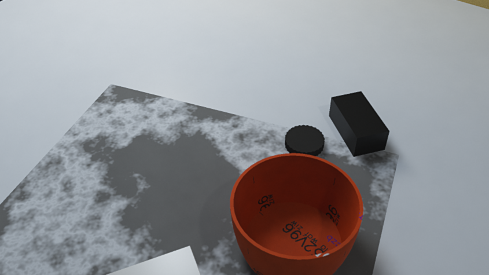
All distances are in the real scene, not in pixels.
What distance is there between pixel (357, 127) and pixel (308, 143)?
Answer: Approximately 6.8 centimeters.
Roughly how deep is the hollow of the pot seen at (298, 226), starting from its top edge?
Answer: Approximately 7.3 centimeters.
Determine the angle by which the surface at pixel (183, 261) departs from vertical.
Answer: Approximately 90°.
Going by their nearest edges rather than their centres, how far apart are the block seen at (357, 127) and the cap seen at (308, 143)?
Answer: Approximately 2.8 centimeters.
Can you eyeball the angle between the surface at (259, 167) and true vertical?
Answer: Approximately 2°.
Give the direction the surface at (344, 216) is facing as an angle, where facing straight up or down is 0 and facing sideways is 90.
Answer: Approximately 79°.
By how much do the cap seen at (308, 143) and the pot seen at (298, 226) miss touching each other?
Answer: Approximately 6.8 centimeters.
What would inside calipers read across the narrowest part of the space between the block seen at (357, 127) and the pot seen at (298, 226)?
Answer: Approximately 9.2 centimeters.
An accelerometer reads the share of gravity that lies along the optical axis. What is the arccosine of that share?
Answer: Approximately 45°.
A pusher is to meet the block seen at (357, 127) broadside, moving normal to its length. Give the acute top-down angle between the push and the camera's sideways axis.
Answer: Approximately 14°.
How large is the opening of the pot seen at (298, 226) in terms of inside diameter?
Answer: Approximately 13.0 centimeters.
